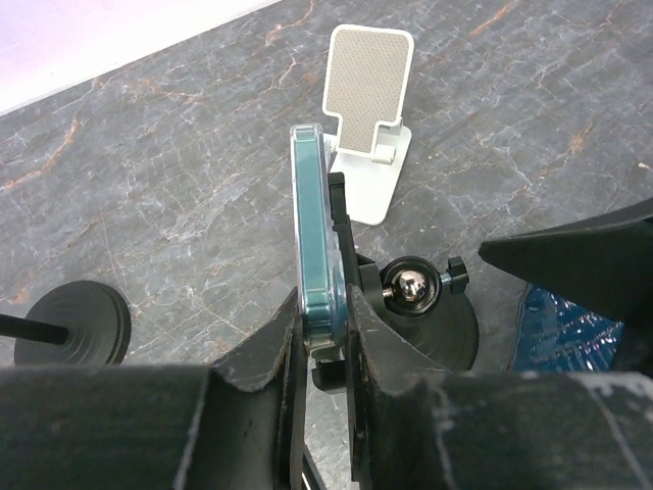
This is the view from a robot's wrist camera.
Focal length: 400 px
- From the camera, how far is point (51, 151) (m)?
= 0.478
- How far from the camera would you say point (306, 100) is (m)?
= 0.439
- Depth reading at point (112, 228) (m)?
= 0.423
- Work out how far point (576, 287) is from the camera's viewpoint. In m, please.
= 0.201
- How far away does point (636, 418) sit from the point where this was shot (m)?
= 0.032
- Camera-to-point (281, 83) range (m)?
= 0.454
